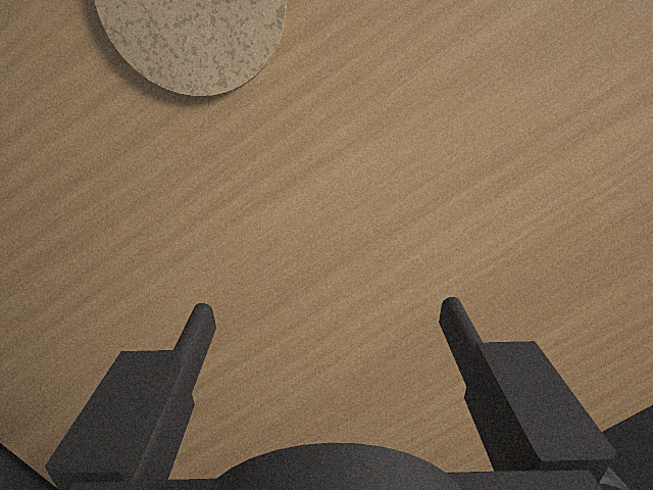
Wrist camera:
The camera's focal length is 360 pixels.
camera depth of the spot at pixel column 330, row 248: 20.9 cm.
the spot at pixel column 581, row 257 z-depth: 22.1 cm.
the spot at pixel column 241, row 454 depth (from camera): 24.8 cm.
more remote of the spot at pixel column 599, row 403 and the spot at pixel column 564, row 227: The spot at pixel column 599, row 403.
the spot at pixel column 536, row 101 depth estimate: 19.2 cm.
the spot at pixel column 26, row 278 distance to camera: 20.4 cm.
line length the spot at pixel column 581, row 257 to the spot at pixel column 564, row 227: 2.4 cm.
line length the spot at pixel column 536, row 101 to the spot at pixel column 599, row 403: 21.3 cm.
